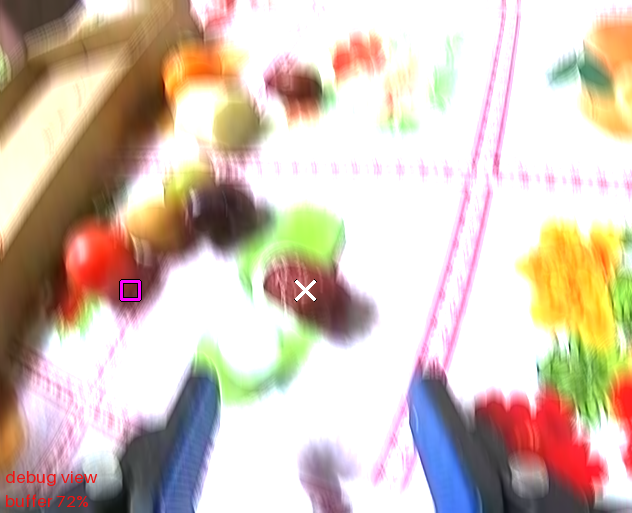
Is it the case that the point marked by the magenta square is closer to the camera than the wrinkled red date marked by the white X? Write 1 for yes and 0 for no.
0

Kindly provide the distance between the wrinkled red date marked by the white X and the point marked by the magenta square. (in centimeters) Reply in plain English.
Around 9.7 centimeters.

